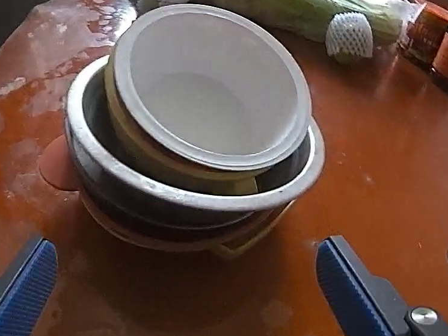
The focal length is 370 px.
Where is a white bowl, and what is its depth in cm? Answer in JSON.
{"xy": [211, 92], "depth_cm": 24.1}
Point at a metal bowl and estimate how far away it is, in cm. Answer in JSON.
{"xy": [133, 182], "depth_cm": 15.1}
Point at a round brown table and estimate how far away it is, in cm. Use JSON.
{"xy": [404, 176], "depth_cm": 29.8}
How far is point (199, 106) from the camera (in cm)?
23.2
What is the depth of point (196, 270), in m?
0.21
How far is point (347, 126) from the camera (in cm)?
34.3
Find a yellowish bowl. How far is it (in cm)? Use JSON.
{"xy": [145, 152], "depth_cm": 17.3}
